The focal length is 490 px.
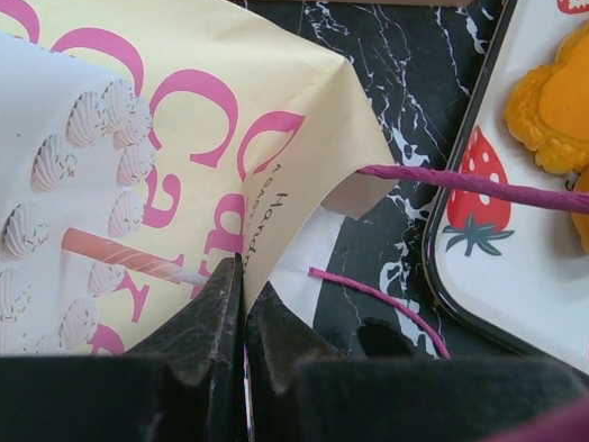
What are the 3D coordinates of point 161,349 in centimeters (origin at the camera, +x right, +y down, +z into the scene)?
(-2.3, 2.2, 8.1)

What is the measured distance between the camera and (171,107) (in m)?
0.180

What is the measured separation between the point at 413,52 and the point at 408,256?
0.464 feet

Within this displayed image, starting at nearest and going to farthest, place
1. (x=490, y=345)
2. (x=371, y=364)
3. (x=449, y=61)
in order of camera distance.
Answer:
(x=371, y=364) < (x=490, y=345) < (x=449, y=61)

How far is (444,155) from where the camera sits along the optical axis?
1.089 feet

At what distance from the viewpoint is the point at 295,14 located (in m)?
0.315

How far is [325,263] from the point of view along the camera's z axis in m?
0.290

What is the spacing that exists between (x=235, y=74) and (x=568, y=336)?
11.06 inches

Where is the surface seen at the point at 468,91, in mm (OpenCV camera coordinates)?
(120, -90, 348)

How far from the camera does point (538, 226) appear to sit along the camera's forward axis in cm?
34.1

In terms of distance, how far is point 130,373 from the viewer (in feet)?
0.114

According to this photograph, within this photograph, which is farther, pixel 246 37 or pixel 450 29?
pixel 450 29

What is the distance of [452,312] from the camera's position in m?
0.294

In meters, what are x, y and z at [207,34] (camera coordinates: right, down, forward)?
(-0.034, -0.072, 0.185)

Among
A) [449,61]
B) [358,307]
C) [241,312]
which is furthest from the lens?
[449,61]

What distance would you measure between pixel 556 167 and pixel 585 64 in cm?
7.3

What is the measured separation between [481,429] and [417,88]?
327mm

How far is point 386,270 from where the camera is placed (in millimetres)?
302

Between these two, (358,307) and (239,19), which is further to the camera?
(358,307)

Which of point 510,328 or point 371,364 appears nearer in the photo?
point 371,364

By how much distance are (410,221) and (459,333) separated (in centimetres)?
7.5

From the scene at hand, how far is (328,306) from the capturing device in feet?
0.939

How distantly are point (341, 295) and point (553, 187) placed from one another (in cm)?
17.7
